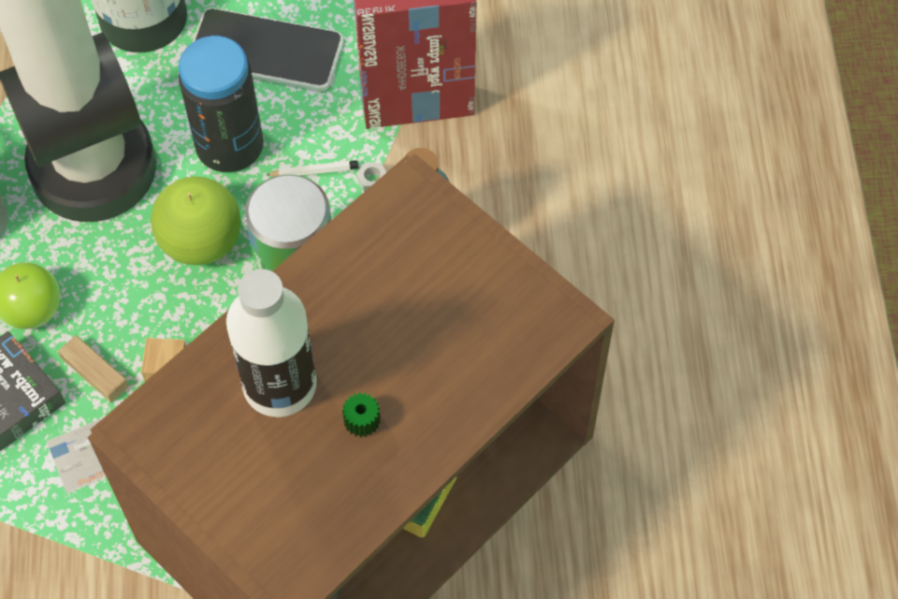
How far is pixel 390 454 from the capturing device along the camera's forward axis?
1.29 metres

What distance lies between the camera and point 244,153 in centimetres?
164.0

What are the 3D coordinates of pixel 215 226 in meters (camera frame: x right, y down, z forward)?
(-0.208, -0.064, 1.567)

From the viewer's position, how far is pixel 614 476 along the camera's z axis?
60.08 inches

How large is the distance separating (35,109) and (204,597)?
0.44 m

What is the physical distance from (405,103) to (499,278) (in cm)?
35.6

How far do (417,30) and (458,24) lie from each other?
1.45 inches

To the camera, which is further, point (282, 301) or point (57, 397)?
point (57, 397)

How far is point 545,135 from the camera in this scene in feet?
5.53

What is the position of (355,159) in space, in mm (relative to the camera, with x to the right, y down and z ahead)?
(-88, -133, 1674)

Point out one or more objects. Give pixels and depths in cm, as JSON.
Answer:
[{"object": "gear", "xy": [361, 415], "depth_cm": 128.0}, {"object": "phone", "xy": [278, 47], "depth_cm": 172.4}]

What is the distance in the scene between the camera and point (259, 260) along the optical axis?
1.55 m

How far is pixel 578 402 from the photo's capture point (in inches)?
58.32

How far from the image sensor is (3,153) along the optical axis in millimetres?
1677

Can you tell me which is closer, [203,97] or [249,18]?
[203,97]

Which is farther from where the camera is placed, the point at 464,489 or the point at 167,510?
the point at 464,489

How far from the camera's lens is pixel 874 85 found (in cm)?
265.6

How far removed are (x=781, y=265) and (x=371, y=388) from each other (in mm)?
486
